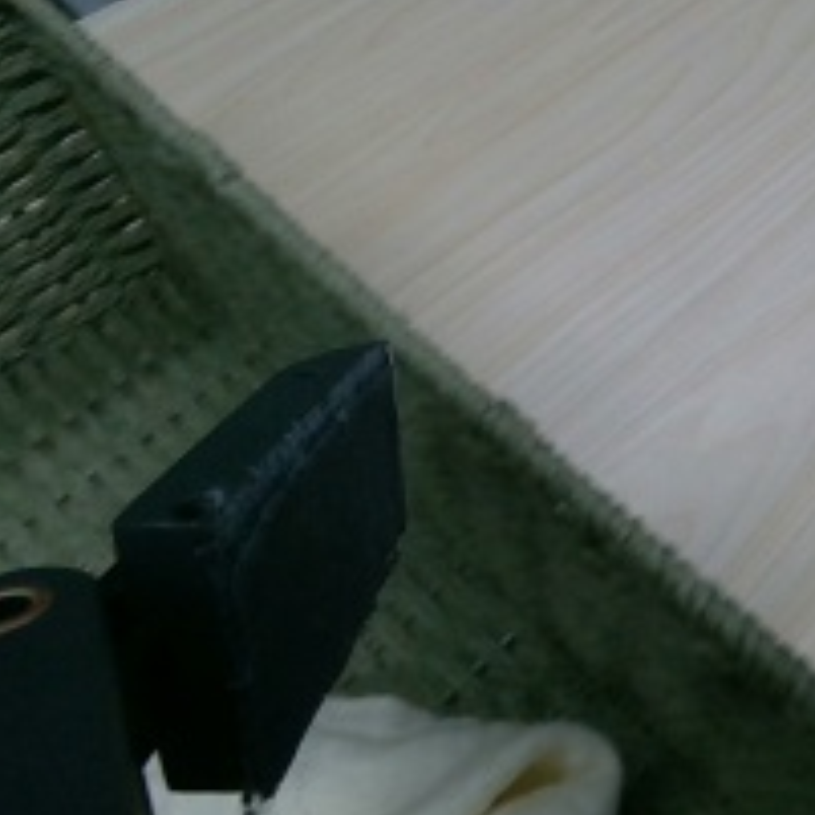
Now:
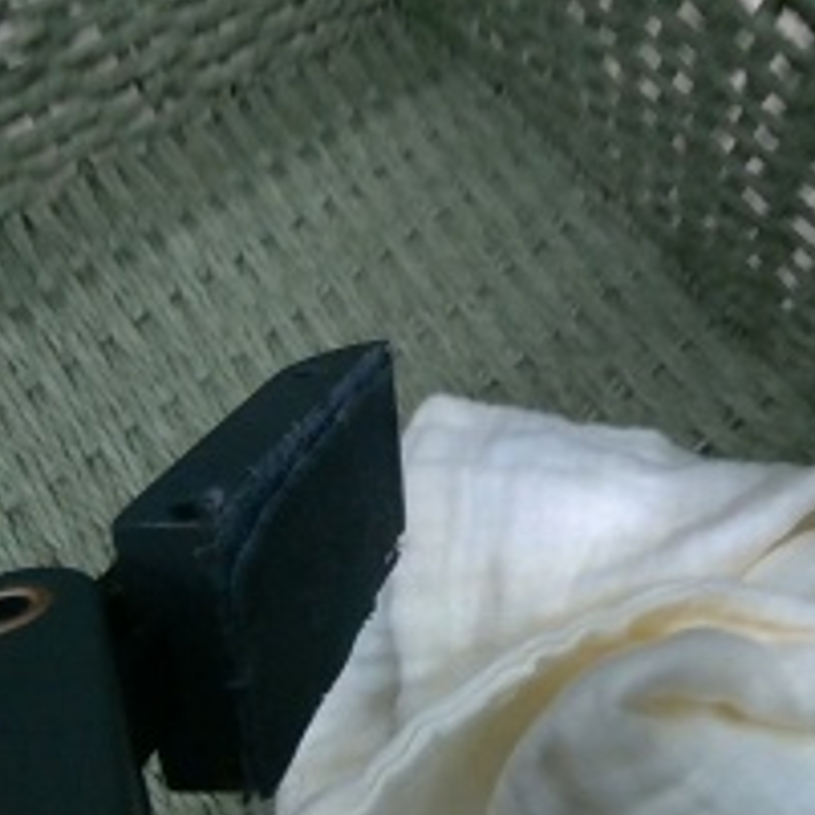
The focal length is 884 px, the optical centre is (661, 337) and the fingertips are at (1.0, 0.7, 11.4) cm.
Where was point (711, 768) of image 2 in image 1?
out of view
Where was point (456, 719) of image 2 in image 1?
out of view
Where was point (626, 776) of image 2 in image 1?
out of view
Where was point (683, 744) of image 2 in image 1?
out of view
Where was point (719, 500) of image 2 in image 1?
[428, 780]
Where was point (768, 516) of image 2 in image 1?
[470, 792]
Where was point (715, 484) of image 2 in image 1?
[429, 760]
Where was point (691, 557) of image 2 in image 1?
out of view
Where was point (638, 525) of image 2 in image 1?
out of view
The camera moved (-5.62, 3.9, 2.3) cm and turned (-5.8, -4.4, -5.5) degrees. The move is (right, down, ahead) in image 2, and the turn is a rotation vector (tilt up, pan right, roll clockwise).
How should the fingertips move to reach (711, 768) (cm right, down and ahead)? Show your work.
In image 1: out of view, so can't triangulate
Estimated depth ≈ 14.8 cm
Right of the camera = (x − centre x) × depth ÷ focal length = (711 − 661) × 14.8 ÷ 884 = 0.8 cm
Down from the camera = (y − centre y) × depth ÷ focal length = (768 − 337) × 14.8 ÷ 884 = 7.2 cm
Offset = (right, down, depth) − fingertips = (0.8, 7.2, 14.8) − (1.0, 0.7, 11.4) = (-0.2, 6.5, 3.4) cm
Between the fingers? no
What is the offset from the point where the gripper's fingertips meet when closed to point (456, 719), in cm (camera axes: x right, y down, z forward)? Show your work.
In image 1: out of view, so can't triangulate
Estimated depth ≈ 15.7 cm
Right of the camera = (x − centre x) × depth ÷ focal length = (456 − 661) × 15.7 ÷ 884 = -3.6 cm
Down from the camera = (y − centre y) × depth ÷ focal length = (719 − 337) × 15.7 ÷ 884 = 6.8 cm
Offset = (right, down, depth) − fingertips = (-3.6, 6.8, 15.7) − (1.0, 0.7, 11.4) = (-4.6, 6.1, 4.3) cm
Between the fingers? no
